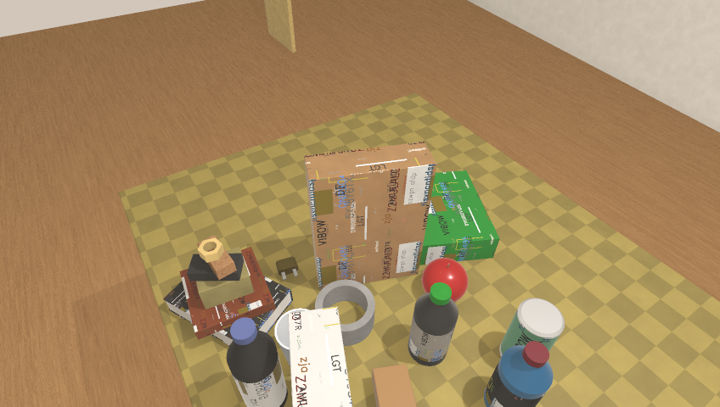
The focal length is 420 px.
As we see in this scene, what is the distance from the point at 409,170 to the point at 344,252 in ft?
0.638

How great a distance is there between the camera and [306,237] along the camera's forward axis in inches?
34.85

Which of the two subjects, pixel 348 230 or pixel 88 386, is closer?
pixel 348 230

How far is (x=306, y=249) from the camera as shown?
86.2 centimetres

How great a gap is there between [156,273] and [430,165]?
0.563m

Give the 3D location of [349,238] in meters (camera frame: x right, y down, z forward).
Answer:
(-0.018, 0.059, 0.706)

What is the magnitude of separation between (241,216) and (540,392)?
0.659 m

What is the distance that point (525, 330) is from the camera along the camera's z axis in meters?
0.610

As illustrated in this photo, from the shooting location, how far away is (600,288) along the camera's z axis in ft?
2.623

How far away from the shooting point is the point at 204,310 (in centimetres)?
69.2

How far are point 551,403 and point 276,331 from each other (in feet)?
1.419

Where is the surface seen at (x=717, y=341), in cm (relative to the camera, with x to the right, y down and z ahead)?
(61.0, 23.6, 72.3)

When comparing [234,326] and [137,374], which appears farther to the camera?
[137,374]

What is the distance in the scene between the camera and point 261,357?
0.531 meters

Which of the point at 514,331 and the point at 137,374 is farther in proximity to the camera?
the point at 137,374

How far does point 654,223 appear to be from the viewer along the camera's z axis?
7.029 ft

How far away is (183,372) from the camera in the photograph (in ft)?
2.216
